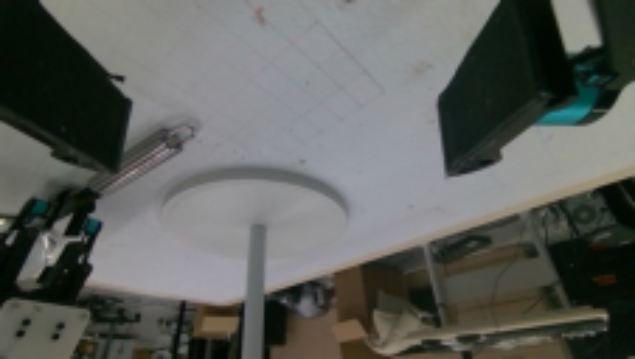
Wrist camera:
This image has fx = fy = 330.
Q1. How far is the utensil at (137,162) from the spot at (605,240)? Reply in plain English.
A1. Going straight from the utensil at (137,162) to the spot at (605,240) covers 176.8 cm.

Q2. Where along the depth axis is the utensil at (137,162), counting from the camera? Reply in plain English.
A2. The utensil at (137,162) is at a depth of 26.3 cm.

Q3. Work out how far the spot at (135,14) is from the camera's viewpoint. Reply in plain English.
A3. The spot at (135,14) is at a depth of 17.7 cm.

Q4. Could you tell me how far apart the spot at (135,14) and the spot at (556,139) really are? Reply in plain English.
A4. The spot at (556,139) lies at a distance from the spot at (135,14) of about 33.9 cm.

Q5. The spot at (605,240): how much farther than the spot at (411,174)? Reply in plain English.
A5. The depth gap between the spot at (411,174) and the farther spot at (605,240) is 103.4 cm.

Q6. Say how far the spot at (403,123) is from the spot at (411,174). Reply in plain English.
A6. The direct distance between the spot at (403,123) and the spot at (411,174) works out to 7.8 cm.

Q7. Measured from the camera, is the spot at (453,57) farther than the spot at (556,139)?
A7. no

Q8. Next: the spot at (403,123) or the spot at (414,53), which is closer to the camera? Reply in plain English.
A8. When the spot at (403,123) and the spot at (414,53) are compared by distance to the camera, the closer is the spot at (414,53).

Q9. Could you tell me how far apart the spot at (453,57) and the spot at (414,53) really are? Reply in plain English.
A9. A string stretched from the spot at (453,57) to the spot at (414,53) would measure 2.7 cm.

